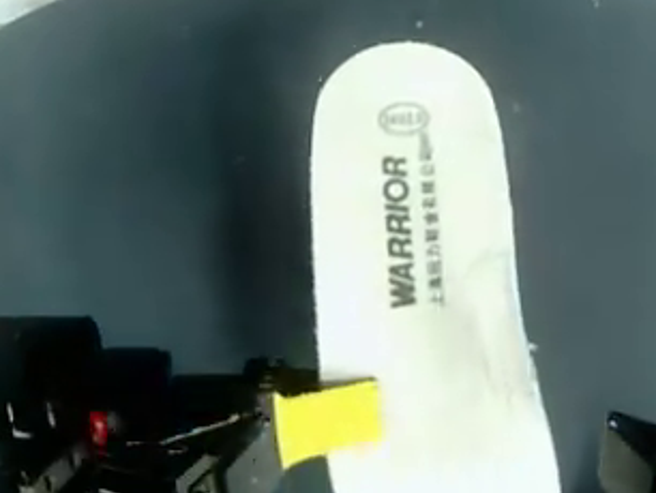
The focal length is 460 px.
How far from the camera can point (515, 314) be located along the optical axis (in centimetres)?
14.1

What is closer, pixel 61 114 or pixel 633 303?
pixel 633 303

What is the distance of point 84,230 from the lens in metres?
0.378

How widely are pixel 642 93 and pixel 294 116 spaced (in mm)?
244

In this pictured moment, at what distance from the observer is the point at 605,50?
0.245 metres

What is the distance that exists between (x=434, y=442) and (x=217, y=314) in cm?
25.1

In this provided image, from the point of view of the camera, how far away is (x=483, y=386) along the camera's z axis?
0.471 ft

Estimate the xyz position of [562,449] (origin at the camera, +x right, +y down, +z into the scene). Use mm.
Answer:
(194, 176, 322)

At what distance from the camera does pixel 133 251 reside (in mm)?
368

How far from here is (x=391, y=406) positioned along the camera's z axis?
0.485 ft

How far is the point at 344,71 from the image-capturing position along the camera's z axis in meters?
0.153

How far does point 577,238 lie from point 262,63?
0.256 metres

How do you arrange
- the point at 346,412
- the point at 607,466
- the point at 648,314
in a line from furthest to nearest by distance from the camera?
the point at 648,314 → the point at 346,412 → the point at 607,466

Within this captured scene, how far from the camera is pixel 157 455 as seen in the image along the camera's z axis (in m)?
0.076

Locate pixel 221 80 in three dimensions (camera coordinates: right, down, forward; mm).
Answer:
(-83, -121, 316)

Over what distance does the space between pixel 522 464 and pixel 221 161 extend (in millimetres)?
279

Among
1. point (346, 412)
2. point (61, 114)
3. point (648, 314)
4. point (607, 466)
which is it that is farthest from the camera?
point (61, 114)

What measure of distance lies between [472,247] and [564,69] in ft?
0.640

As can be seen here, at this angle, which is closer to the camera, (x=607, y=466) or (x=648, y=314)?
(x=607, y=466)

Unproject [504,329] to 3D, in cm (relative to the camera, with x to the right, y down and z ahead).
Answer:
(5.8, 2.8, 14.1)

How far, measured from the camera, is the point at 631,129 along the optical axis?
253mm

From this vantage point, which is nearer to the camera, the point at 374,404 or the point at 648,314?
the point at 374,404

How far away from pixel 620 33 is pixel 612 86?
1.63 inches
